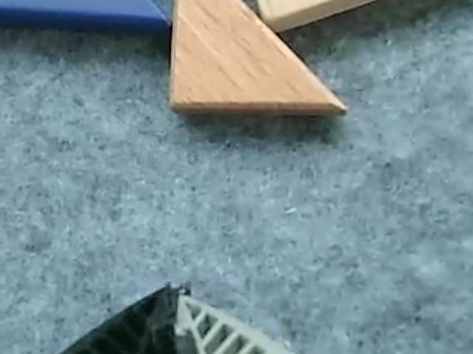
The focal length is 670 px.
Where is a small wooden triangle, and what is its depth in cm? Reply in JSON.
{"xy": [234, 67], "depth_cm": 13.0}
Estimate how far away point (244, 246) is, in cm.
13.5
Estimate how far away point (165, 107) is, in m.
0.140
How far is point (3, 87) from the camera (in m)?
0.145
